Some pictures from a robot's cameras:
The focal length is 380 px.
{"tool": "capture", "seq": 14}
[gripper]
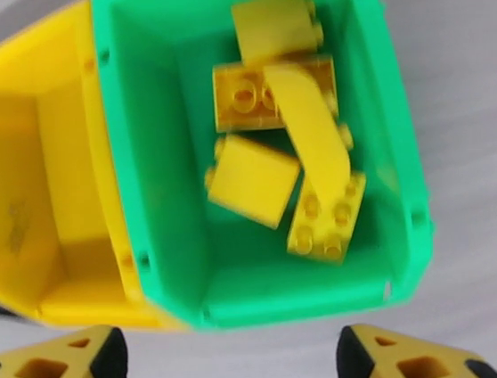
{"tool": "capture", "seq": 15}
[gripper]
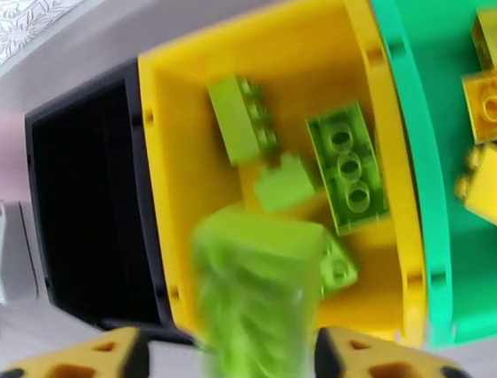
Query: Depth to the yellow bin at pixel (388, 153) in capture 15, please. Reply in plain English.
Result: It's 5.3 in away.
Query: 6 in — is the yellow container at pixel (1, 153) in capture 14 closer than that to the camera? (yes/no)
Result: no
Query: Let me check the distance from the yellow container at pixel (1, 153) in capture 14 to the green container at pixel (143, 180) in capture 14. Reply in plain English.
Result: I get 5.1 in.
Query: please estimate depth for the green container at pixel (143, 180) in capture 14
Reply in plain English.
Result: I'd say 6.1 in.
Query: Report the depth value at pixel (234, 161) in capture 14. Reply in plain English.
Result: Depth: 7.3 in.
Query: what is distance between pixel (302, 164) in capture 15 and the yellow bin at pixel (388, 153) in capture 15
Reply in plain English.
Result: 2.5 in or so.
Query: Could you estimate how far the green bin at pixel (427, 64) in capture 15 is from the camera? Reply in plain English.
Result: The camera is 7.4 in from the green bin at pixel (427, 64) in capture 15.
